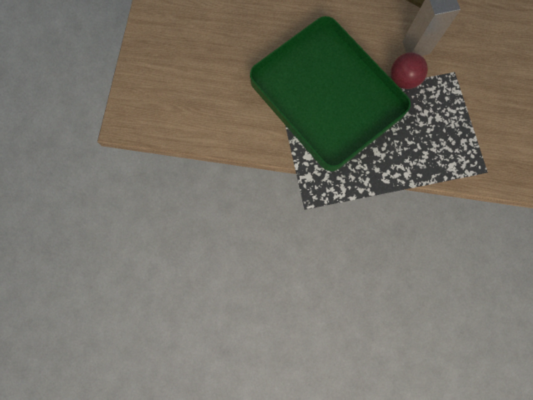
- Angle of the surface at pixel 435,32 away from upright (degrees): 0 deg
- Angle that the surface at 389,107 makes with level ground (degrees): 0 deg
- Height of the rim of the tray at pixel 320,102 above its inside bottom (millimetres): 27 millimeters
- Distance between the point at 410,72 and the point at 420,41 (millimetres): 73 millimeters
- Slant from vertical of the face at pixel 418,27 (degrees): 0 deg
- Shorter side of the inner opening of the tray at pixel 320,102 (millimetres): 216 millimeters
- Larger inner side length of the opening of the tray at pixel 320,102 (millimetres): 266 millimeters
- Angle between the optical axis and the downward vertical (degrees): 12 deg
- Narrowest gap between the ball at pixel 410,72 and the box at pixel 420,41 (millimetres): 15 millimeters
